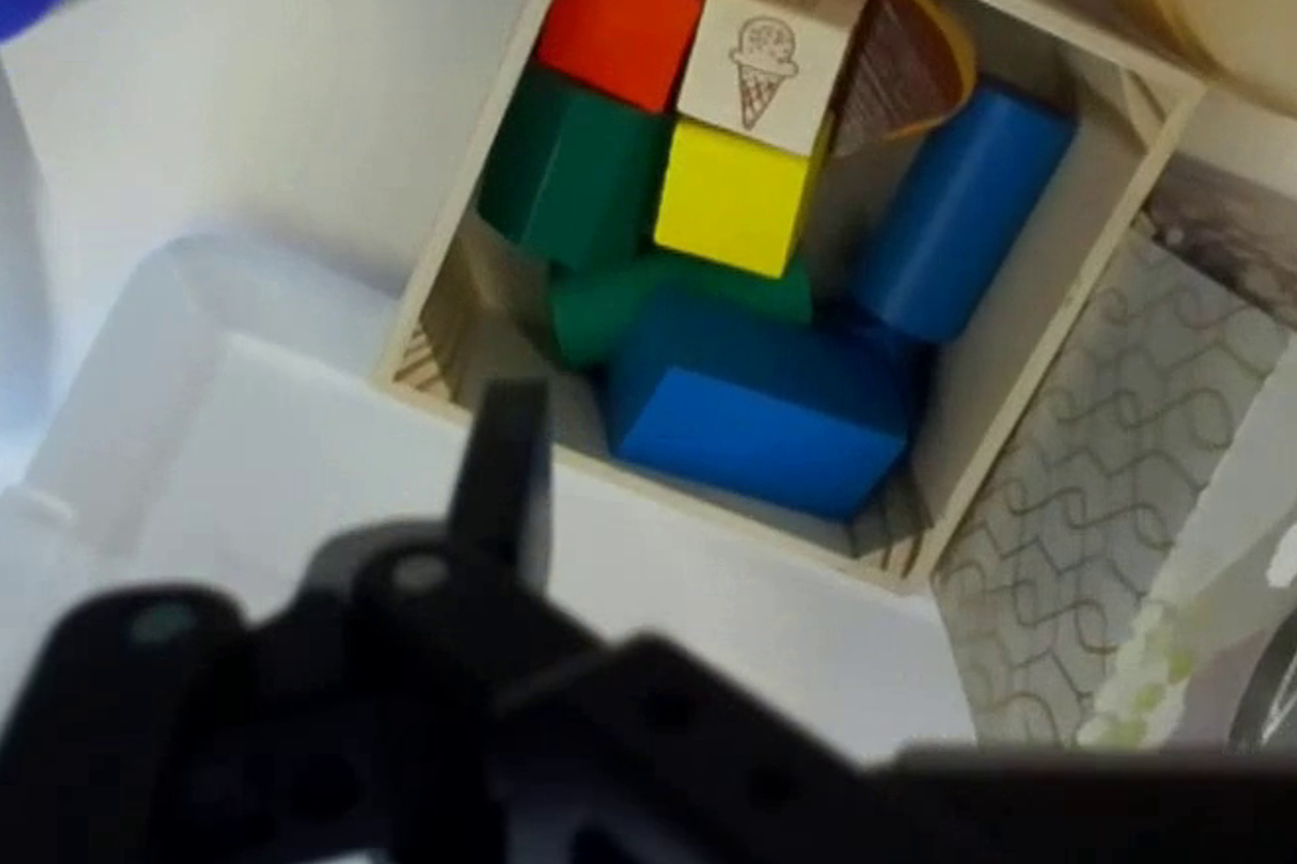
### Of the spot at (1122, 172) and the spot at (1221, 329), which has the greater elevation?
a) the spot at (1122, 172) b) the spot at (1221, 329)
b

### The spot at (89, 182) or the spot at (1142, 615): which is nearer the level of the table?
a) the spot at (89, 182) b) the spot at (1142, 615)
a

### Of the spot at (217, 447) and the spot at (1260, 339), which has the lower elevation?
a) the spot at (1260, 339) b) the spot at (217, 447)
b

